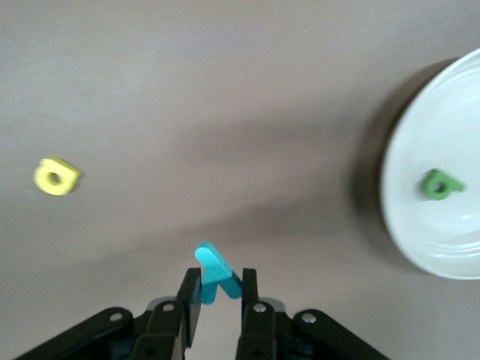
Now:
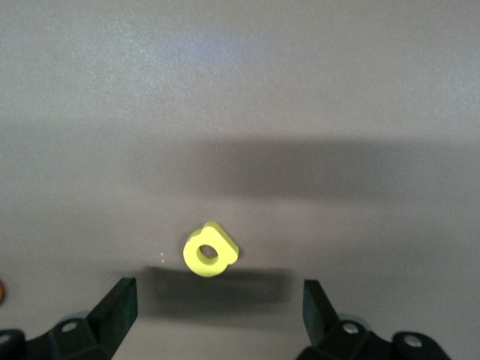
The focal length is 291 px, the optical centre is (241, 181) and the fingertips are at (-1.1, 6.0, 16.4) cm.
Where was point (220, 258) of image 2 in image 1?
[65, 180]
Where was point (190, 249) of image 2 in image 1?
[40, 176]
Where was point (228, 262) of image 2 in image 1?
[73, 183]
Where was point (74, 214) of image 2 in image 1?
out of view
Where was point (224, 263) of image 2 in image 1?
[68, 184]
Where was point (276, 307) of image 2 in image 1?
[112, 211]
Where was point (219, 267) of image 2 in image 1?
[65, 187]
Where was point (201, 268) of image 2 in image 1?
[52, 189]
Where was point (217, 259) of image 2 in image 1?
[62, 181]
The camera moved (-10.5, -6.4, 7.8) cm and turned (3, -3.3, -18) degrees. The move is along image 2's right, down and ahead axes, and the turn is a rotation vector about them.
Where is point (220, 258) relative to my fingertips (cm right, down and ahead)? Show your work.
Match in image 1: (65, 180)
Lens distortion: small
With the camera's turn undone = (65, 180) rotated by (-3, 3.3, 18) degrees = (94, 145)
Shift in x = 94 − 220 = -126 px
Pixels from centre = 94 − 241 = -147 px
Depth = (focal length × move right − pixels from centre × move ahead) ÷ shift = (291 × (-10.5) − (-147) × 7.8) ÷ (-126) = (-3055.5 − (-1146.6)) ÷ (-126) = -1908.9 ÷ (-126) = 15.2 cm
Right of the camera = (x − centre x) × depth ÷ focal length = (220 − 241) × 15.2 ÷ 291 = -1.1 cm
Down from the camera = (y − centre y) × depth ÷ focal length = (258 − 181) × 15.2 ÷ 291 = 4.0 cm
From the fingertips = (right, down, depth) − fingertips = (-1.1, 4.0, 15.2) − (-1.1, 6.0, 16.4) = (0.0, -2.0, -1.2) cm
Between the fingers? no
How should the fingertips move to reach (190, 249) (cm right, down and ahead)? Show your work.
Match in image 1: (40, 176)
Lens distortion: small
With the camera's turn undone = (40, 176) rotated by (-3, 3.3, 18) degrees = (73, 134)
Shift in x = 73 − 190 = -117 px
Pixels from centre = 73 − 241 = -168 px
Depth = (focal length × move right − pixels from centre × move ahead) ÷ shift = (291 × (-10.5) − (-168) × 7.8) ÷ (-117) = (-3055.5 − (-1310.4)) ÷ (-117) = -1745.1 ÷ (-117) = 14.9 cm
Right of the camera = (x − centre x) × depth ÷ focal length = (190 − 241) × 14.9 ÷ 291 = -2.6 cm
Down from the camera = (y − centre y) × depth ÷ focal length = (249 − 181) × 14.9 ÷ 291 = 3.5 cm
From the fingertips = (right, down, depth) − fingertips = (-2.6, 3.5, 14.9) − (-1.1, 6.0, 16.4) = (-1.5, -2.5, -1.5) cm
Between the fingers? no
